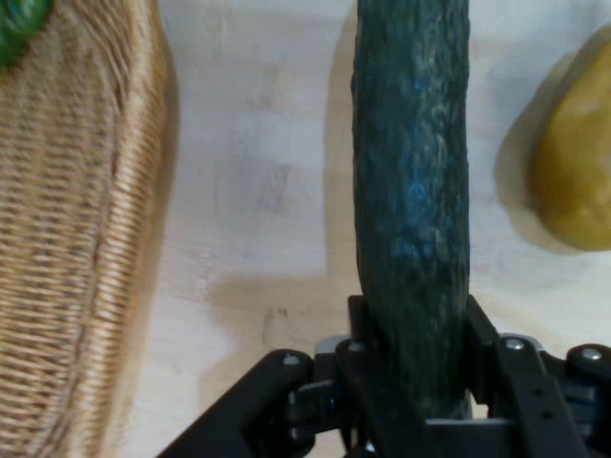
Operator: How far does the cucumber at <413, 191> lie from the point of view of this shot?
[A] 146 millimeters
[B] 73 millimeters
[C] 36 millimeters
[D] 293 millimeters
Robot: [A] 146 millimeters
Operator: I'd like the distance from the camera to point <31, 300>.
[A] 133 millimeters
[B] 275 millimeters
Robot: [B] 275 millimeters
Operator: From the camera, how far is point <37, 400>?
[A] 268 millimeters
[B] 572 millimeters
Robot: [A] 268 millimeters
Operator: which is deeper point <518, 192> or point <106, 250>
[A] point <106, 250>
[B] point <518, 192>
Robot: [B] point <518, 192>
Operator: Taking 94 millimeters as the threshold, is point <339, 355> beyond it from the camera?
[A] Yes
[B] No
Robot: [A] Yes
